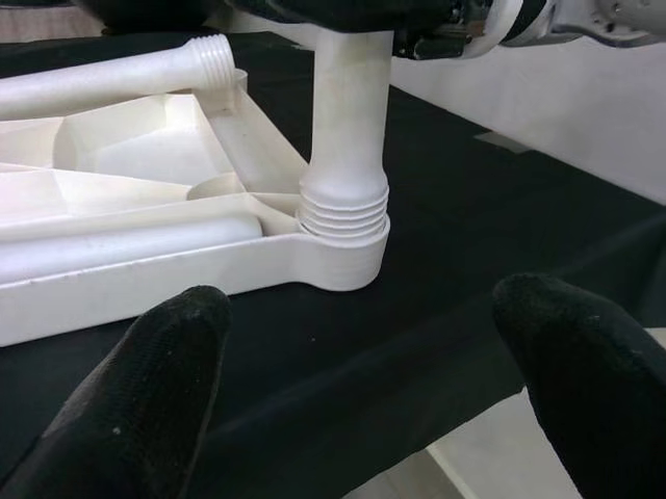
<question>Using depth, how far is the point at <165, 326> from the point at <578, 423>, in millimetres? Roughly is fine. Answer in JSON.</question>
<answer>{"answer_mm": 73}</answer>
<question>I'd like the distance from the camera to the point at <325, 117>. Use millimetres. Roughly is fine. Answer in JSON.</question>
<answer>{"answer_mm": 220}</answer>
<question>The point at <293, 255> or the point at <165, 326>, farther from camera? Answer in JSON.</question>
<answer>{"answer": "point at <293, 255>"}</answer>
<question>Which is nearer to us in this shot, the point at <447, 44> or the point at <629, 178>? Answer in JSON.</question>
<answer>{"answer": "point at <447, 44>"}</answer>
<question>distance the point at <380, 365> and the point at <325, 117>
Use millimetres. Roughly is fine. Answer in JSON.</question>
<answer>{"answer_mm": 139}</answer>
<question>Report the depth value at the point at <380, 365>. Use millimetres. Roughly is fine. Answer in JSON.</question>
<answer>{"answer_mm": 237}</answer>
